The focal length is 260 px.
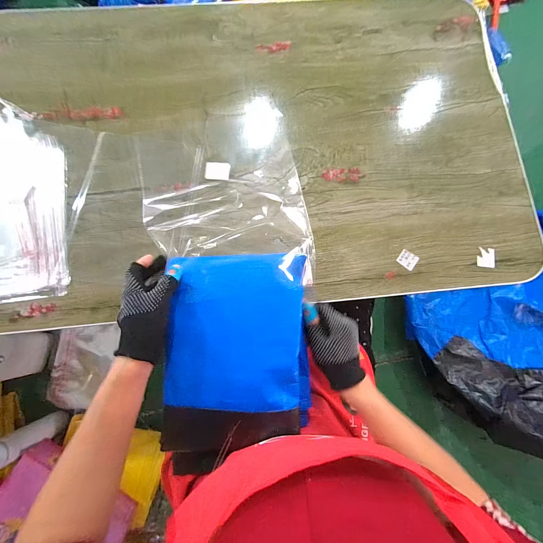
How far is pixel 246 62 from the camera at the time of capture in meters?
0.489

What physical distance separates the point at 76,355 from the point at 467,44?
122.3 centimetres

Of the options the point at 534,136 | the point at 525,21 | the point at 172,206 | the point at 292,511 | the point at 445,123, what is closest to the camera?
the point at 292,511

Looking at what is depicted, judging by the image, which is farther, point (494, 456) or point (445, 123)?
point (494, 456)

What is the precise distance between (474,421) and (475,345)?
221 mm

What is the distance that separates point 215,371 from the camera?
13.57 inches

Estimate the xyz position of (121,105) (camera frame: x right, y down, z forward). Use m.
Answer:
(-0.271, -0.300, 0.472)

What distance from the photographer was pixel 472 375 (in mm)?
757

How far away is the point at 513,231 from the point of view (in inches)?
17.82

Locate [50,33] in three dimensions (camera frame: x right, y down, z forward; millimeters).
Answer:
(-417, -449, 493)

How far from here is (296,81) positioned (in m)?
0.487

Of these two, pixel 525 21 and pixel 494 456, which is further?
pixel 525 21

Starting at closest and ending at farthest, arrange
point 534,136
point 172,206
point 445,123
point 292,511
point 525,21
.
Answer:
point 292,511
point 172,206
point 445,123
point 534,136
point 525,21

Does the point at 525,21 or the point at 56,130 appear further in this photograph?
the point at 525,21

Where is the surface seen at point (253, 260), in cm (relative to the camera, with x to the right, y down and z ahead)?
(-2.4, -1.6, 36.3)

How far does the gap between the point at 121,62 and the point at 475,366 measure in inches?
45.41

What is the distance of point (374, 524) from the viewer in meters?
0.197

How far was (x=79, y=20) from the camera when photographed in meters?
0.501

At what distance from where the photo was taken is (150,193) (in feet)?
1.448

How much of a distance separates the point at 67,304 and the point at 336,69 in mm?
624

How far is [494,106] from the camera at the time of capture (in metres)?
0.491

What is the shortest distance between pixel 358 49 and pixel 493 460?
1.212m

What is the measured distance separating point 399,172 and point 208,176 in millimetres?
334
